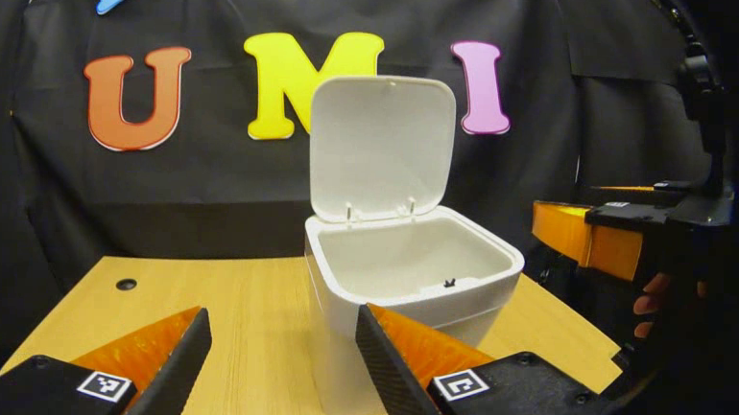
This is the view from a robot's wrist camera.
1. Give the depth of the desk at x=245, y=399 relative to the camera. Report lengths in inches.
About 12.5 in
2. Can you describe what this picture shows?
A white bin with its lid raised stands at a light wooden table in front of a black backdrop with colorful letters, with orange and black gripper fingers in the foreground and another gripper at the right.
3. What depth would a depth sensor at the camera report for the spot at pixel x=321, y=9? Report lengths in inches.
About 23.4 in
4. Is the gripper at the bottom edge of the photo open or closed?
Open
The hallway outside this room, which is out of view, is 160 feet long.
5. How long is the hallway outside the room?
160 feet
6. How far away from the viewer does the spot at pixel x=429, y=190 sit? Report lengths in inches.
About 15.8 in
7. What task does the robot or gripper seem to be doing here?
Possibly opening or using a lidded bin
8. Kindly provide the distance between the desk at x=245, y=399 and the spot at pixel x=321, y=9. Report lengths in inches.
About 35.1 in
